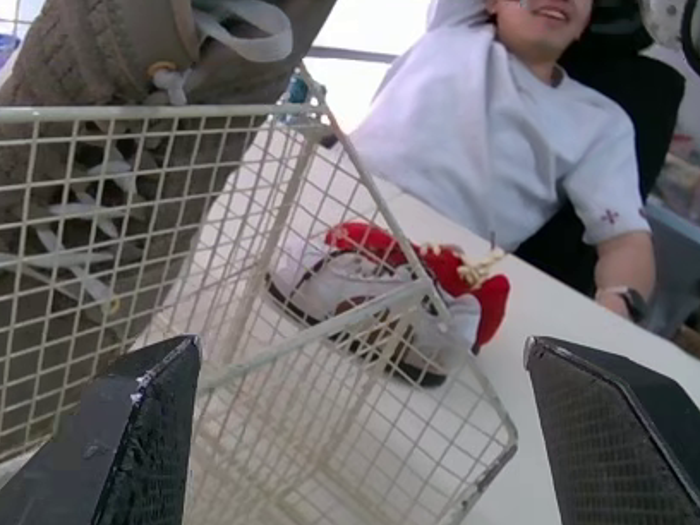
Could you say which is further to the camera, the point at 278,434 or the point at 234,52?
the point at 278,434

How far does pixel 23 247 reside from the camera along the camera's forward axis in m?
0.202

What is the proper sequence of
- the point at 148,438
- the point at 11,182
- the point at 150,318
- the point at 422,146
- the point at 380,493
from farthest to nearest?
1. the point at 422,146
2. the point at 380,493
3. the point at 150,318
4. the point at 11,182
5. the point at 148,438

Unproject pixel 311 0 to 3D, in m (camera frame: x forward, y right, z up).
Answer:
(0.208, -0.012, 0.079)

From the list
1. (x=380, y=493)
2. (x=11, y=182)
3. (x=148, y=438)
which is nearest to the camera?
(x=148, y=438)

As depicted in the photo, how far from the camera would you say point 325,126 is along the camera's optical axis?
265 mm

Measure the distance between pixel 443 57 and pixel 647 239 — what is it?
1.382ft

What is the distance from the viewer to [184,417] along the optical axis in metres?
0.090

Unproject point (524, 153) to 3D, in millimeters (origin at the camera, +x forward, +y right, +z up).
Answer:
(1096, 271, 170)

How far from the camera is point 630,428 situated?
0.244 ft

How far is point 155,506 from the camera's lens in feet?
0.238

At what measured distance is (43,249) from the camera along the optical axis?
209mm

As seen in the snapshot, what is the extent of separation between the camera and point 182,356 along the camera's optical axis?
9.0 cm

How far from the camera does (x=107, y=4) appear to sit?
0.180 meters

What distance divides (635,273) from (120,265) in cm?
90.9

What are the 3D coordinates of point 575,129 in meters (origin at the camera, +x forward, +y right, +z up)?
(1.101, 0.352, 0.207)

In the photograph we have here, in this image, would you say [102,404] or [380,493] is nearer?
[102,404]

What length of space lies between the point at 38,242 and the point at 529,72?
3.304 ft

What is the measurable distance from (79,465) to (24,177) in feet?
0.504

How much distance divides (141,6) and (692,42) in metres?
0.284

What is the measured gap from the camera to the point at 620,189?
1.084 meters

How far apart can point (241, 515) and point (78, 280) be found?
0.528ft

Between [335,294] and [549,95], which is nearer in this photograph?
[335,294]
